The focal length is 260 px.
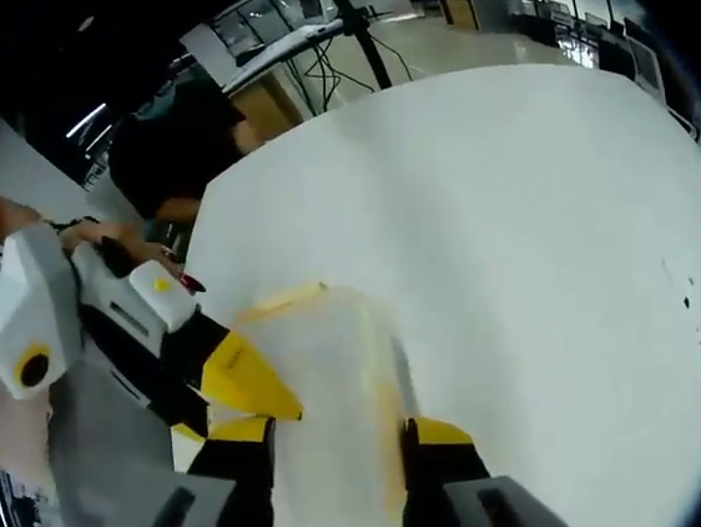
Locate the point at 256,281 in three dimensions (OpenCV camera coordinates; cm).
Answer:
(-10.4, 1.9, 27.7)

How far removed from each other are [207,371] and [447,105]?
0.427 metres

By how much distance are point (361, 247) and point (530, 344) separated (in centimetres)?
16.8

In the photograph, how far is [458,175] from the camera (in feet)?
0.819

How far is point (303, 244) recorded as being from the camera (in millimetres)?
277

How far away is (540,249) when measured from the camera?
0.179 metres

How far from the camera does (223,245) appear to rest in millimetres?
344

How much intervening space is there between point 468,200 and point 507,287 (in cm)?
9.5

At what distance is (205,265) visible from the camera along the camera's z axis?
0.340 m

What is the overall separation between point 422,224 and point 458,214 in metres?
0.036

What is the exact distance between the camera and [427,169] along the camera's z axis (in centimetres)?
27.0

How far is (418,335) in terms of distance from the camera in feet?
0.607

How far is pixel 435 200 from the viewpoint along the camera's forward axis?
244mm

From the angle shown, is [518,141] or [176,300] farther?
[518,141]

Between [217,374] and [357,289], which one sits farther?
[357,289]

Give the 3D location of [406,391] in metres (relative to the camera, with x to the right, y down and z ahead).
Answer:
(0.040, 0.089, 0.167)

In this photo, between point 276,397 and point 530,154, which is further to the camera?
point 530,154
